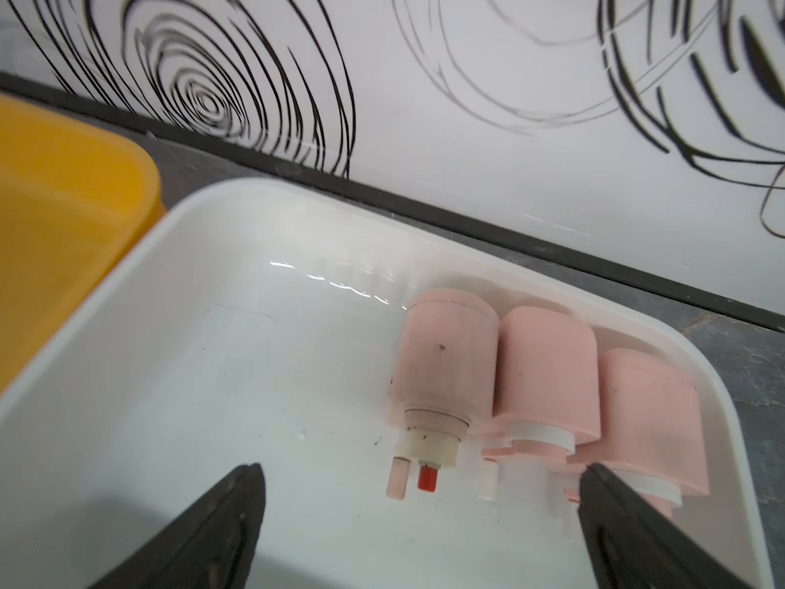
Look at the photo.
**Question:** Where does the white storage box at (x=214, y=382) sit laterally compared with the fingertips?
**Answer:** 14 cm to the left

**Question:** How far ahead of your fingertips is the white storage box at (x=214, y=382), counting only the way the gripper faces?
**Answer:** 11 cm

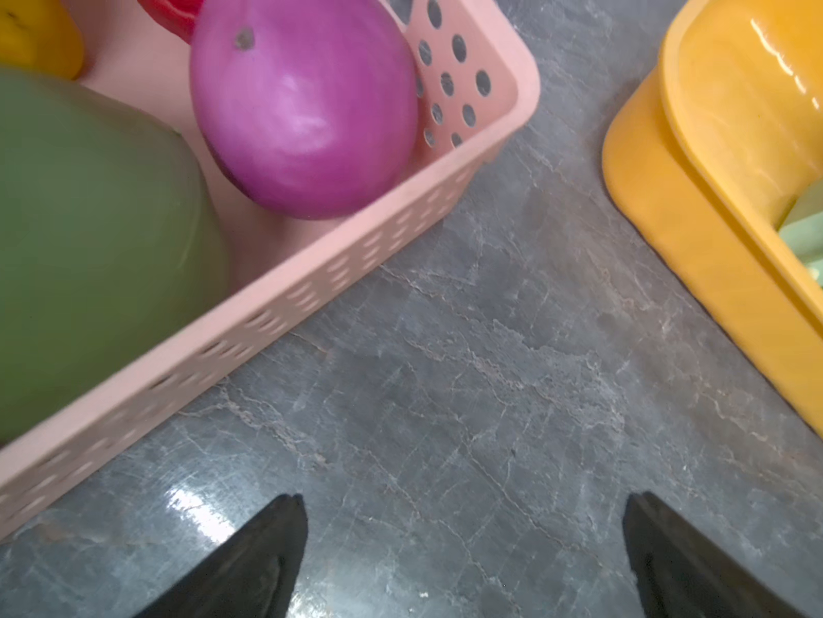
**Question:** Where does the yellow box at (x=720, y=269) sit laterally compared with the fingertips?
**Answer:** 14 cm to the right

**Question:** How far ahead of your fingertips is the yellow box at (x=720, y=269), counting only the way the gripper faces?
**Answer:** 11 cm

